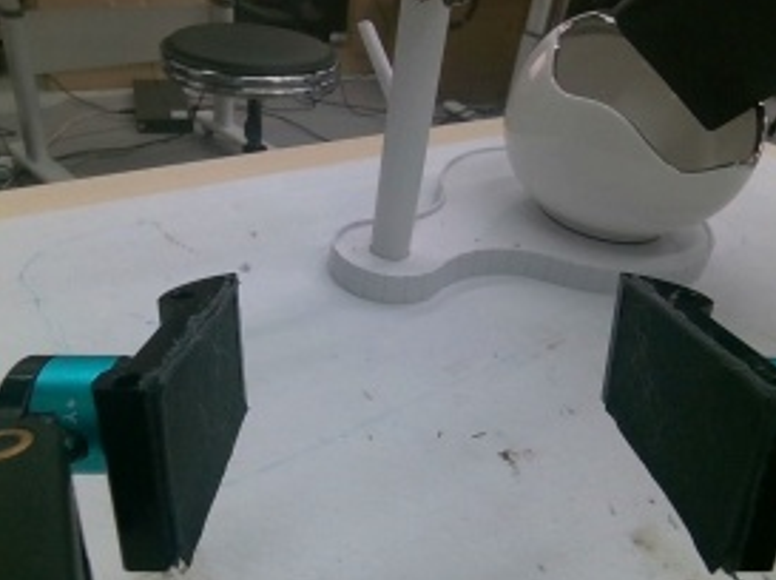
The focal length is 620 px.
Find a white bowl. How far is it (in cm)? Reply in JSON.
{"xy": [621, 163], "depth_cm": 29.2}
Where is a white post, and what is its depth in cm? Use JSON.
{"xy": [424, 12], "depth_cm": 23.3}
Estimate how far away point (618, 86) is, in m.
0.361
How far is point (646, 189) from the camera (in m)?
0.297
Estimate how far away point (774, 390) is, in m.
0.070
